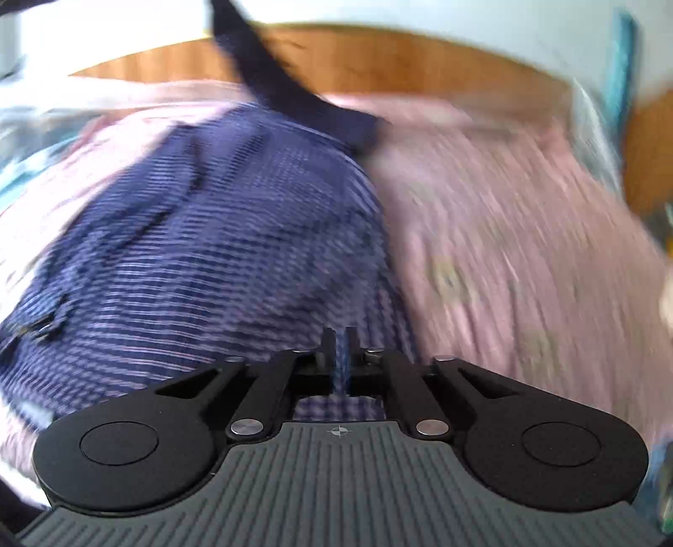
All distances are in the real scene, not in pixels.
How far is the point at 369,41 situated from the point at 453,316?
1.847 feet

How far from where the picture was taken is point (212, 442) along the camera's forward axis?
0.179 feet

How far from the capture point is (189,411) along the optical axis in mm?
63

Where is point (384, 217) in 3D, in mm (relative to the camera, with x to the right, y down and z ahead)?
(48, -84, 361)

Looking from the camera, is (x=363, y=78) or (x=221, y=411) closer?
(x=221, y=411)

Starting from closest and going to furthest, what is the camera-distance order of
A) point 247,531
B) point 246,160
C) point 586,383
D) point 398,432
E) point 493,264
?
point 247,531, point 398,432, point 586,383, point 493,264, point 246,160

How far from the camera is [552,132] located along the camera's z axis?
54.5 centimetres

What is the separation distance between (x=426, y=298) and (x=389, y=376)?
199 millimetres

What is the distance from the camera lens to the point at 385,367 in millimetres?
91

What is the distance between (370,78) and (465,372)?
63.6cm

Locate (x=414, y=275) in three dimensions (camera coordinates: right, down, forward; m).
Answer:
(0.067, -0.013, 0.294)

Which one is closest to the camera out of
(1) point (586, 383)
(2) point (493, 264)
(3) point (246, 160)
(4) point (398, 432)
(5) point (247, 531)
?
(5) point (247, 531)

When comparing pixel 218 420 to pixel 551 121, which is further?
pixel 551 121

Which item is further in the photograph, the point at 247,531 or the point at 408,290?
the point at 408,290

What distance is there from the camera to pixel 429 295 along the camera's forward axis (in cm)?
27.6

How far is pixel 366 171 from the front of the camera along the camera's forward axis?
471mm

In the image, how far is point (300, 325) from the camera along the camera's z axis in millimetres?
239

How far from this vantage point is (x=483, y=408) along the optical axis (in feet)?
0.213

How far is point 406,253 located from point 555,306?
173 millimetres

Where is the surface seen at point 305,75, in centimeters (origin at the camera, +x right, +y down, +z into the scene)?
(-7.9, -44.0, 53.0)

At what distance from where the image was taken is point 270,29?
0.463 metres

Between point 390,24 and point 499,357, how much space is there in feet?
2.045

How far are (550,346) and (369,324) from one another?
0.168 m
